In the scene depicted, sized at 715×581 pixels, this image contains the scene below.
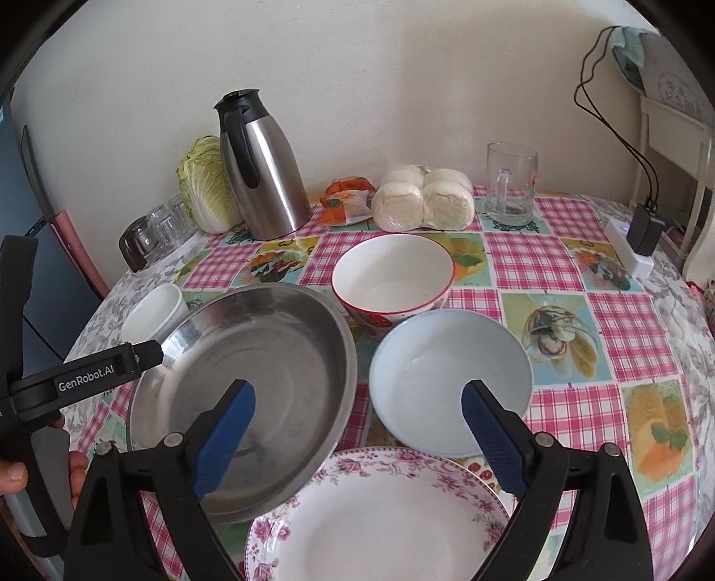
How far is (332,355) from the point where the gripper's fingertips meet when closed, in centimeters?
8.8

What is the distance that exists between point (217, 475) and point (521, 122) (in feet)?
2.112

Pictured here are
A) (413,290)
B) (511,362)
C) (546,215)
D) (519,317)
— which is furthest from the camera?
(546,215)

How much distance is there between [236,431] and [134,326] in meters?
0.346

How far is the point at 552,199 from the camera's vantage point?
388mm

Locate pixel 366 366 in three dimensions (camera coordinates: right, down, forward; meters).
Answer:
(0.010, 0.055, 0.253)

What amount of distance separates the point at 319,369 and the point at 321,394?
2.3cm

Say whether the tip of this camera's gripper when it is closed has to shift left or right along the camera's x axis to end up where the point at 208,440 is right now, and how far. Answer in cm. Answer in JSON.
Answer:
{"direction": "left", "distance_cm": 4.7}

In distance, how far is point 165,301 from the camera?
335 mm

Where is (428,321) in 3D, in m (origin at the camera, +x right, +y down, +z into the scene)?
(0.057, 0.011, 0.212)

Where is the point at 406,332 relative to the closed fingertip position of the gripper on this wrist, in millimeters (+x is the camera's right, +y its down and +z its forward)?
(38, -17, 79)

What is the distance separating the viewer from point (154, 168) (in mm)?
585

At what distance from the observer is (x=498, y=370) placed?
184 mm

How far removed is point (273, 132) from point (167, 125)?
44.0 centimetres

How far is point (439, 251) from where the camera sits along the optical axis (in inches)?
10.11

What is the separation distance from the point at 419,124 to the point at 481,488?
0.571 meters

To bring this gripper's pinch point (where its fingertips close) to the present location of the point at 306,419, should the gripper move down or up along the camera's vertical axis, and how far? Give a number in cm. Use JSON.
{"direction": "down", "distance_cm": 4.8}

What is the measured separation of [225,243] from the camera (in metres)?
0.506

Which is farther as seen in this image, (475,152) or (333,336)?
(475,152)

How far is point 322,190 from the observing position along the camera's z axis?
1.946 ft

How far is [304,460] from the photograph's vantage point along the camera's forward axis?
0.534 ft

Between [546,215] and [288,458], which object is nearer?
[288,458]

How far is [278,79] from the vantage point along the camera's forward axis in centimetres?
40.4

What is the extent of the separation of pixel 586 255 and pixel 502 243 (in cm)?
13.6

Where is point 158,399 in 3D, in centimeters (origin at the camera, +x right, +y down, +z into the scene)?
(-20.4, 9.5, 21.7)

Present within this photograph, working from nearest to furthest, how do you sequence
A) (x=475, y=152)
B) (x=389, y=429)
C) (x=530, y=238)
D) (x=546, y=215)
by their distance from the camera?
(x=389, y=429), (x=530, y=238), (x=546, y=215), (x=475, y=152)
